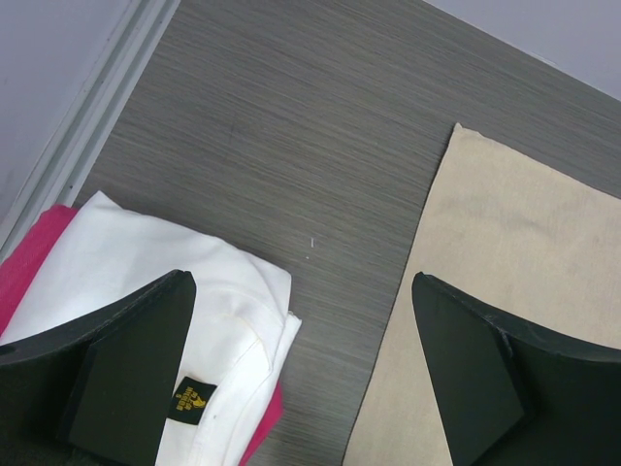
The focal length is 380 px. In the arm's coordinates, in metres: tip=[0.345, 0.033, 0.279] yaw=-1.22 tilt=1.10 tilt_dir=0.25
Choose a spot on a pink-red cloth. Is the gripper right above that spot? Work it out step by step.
Pink-red cloth: at (20, 267)
Where the gripper would land: (260, 302)
Offset right in the image ≈ -0.207 m
Offset up in the image ≈ 0.029 m
Image right, in the arm's axes = (cos(yaw), sin(yaw)) = (cos(-1.22), sin(-1.22)) = (0.344, -0.939)
Image up, in the arm's axes = (-sin(yaw), cos(yaw)) = (0.939, 0.344)
Move = offset right × image right + offset up × image up = -0.207 × (0.344, -0.939) + 0.029 × (0.939, 0.344) = (-0.044, 0.204) m
Target = tip + move = (0.345, 0.033) + (-0.044, 0.204) = (0.301, 0.237) m
Distance to move = √((-0.044)² + 0.204²) = 0.209 m
Lined up (within 0.02 m)? 0.209 ≥ 0.02, so no
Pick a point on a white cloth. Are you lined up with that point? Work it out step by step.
White cloth: at (113, 249)
Where the gripper would land: (260, 302)
Offset right in the image ≈ -0.130 m
Offset up in the image ≈ 0.044 m
Image right, in the arm's axes = (cos(yaw), sin(yaw)) = (cos(-1.22), sin(-1.22)) = (0.344, -0.939)
Image up, in the arm's axes = (-sin(yaw), cos(yaw)) = (0.939, 0.344)
Move = offset right × image right + offset up × image up = -0.130 × (0.344, -0.939) + 0.044 × (0.939, 0.344) = (-0.003, 0.137) m
Target = tip + move = (0.345, 0.033) + (-0.003, 0.137) = (0.342, 0.170) m
Distance to move = √((-0.003)² + 0.137²) = 0.137 m
Lined up (within 0.02 m)? 0.137 ≥ 0.02, so no
